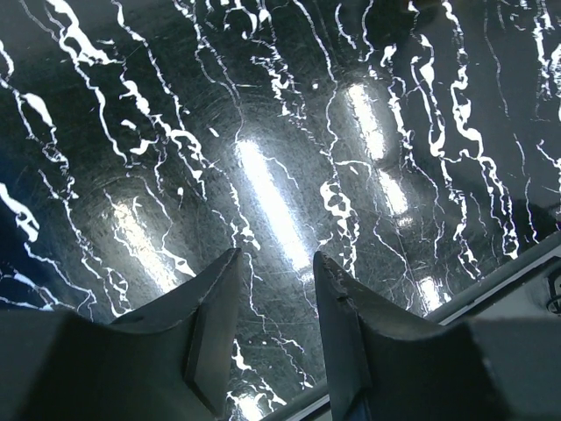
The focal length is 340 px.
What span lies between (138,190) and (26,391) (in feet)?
0.922

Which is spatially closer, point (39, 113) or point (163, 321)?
point (163, 321)

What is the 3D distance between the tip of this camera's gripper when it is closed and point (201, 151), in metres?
0.180

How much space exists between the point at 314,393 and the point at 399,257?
0.180m

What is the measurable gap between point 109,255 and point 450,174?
0.354 metres

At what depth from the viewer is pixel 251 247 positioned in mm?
328

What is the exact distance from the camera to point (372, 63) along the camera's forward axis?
0.325 m

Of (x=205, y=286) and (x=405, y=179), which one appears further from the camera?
(x=405, y=179)

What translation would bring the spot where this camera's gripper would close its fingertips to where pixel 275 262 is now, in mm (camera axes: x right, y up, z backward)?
(-4, -29, -188)

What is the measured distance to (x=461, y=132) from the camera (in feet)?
1.203

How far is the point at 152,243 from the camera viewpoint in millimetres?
302

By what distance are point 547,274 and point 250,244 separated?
39.8 cm

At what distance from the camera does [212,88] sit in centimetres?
29.1

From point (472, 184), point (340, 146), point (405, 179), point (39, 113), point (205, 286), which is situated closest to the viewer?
point (205, 286)

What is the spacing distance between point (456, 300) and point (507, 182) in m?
0.151

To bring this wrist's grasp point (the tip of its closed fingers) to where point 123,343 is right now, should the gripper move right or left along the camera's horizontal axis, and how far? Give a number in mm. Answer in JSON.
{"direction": "left", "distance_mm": 19}

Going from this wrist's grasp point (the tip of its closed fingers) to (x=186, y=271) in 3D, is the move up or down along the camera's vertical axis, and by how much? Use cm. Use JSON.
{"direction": "down", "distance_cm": 3.4}

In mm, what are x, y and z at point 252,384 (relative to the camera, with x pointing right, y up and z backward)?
(-30, -180, -357)

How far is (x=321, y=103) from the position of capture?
31.9 cm

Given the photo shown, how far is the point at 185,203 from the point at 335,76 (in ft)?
0.593

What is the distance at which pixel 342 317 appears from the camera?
3.19 inches

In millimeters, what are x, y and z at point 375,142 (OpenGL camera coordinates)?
(94, 71, -341)

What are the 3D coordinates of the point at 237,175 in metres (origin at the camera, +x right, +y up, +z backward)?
(-0.040, 0.034, -0.311)

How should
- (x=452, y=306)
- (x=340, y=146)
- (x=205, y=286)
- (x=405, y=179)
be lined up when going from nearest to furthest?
1. (x=205, y=286)
2. (x=340, y=146)
3. (x=405, y=179)
4. (x=452, y=306)

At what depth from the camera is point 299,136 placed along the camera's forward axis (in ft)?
1.048

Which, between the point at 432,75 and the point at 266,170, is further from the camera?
the point at 432,75

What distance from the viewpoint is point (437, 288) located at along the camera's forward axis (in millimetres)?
400
